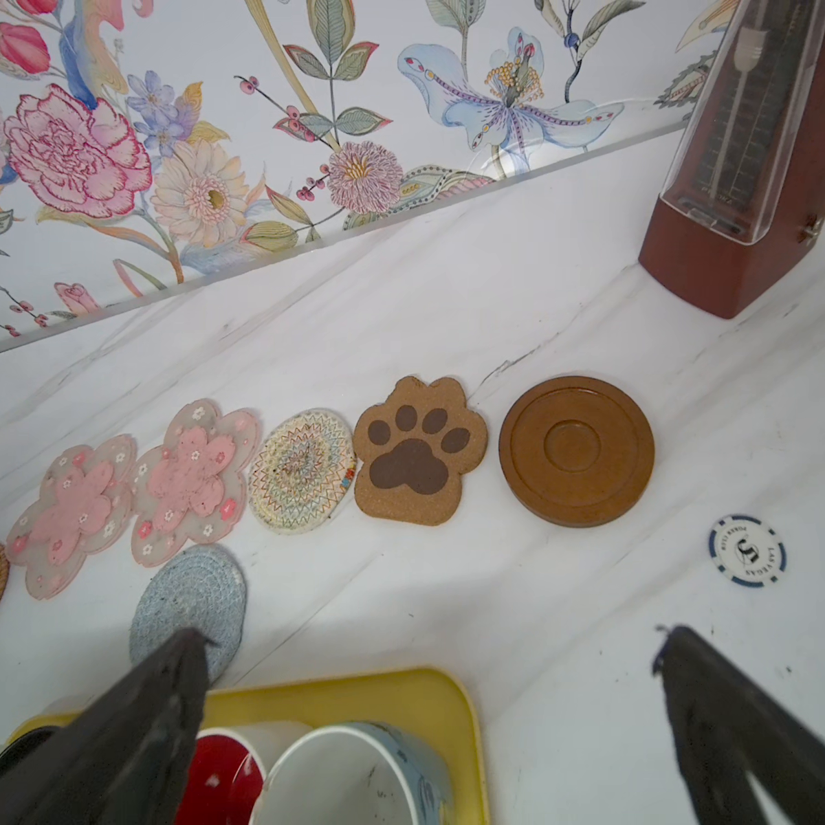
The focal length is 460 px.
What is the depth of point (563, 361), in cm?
38.5
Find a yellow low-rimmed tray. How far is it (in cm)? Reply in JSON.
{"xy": [415, 700], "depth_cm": 29.5}
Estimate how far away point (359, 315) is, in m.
0.483
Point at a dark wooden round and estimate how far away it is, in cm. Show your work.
Position in the image: (576, 431)
Endpoints: (499, 451), (654, 451)
Apparent size = 654 - 499 = 155 px
Physical size ≈ 10.7 cm
Depth = focal length × physical size / apparent size = 460 × 10.7 / 155 = 31.8 cm
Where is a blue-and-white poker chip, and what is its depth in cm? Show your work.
Position in the image: (745, 545)
Endpoints: (728, 577), (766, 525)
Apparent size = √((766 - 728)² + (577 - 525)²) = 64 px
Physical size ≈ 3.9 cm
Depth = focal length × physical size / apparent size = 460 × 3.9 / 64 = 28.0 cm
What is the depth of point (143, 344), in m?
0.571
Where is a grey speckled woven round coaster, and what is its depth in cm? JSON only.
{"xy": [195, 594], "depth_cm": 37.8}
